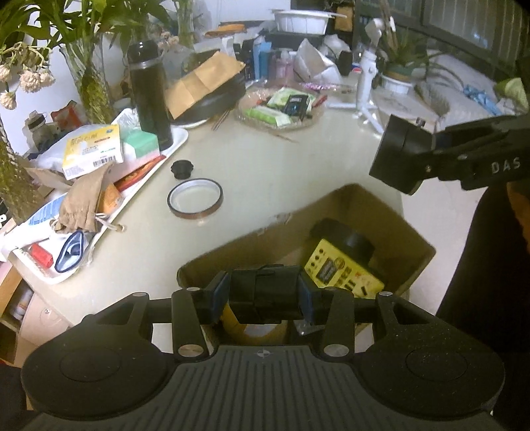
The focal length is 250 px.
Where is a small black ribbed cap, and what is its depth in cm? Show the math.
Location: (181, 168)
Endpoints: (182, 159), (182, 180)
Apparent size = 180 - 159 = 21 px
Real size: about 3.6 cm
Depth = focal length * real size / apparent size = 250 * 3.6 / 21 = 42.9 cm
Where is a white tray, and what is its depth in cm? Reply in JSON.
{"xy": [177, 143], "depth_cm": 48.4}
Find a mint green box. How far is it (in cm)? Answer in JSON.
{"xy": [141, 142], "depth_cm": 40.4}
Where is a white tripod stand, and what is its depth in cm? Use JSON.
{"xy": [366, 79], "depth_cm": 53.3}
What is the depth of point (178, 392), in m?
0.04
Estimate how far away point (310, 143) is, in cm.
50.0
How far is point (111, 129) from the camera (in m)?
0.37
